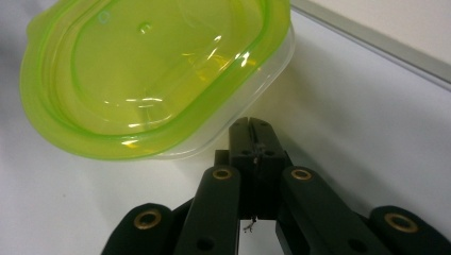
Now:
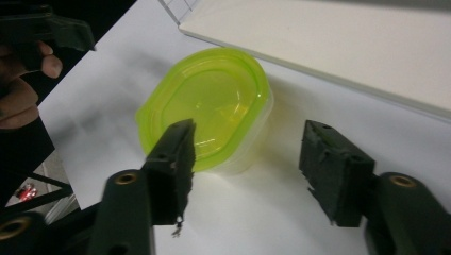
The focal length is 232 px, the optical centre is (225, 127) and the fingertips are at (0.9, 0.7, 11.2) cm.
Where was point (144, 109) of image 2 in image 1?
[48, 17]
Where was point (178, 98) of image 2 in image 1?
[114, 13]
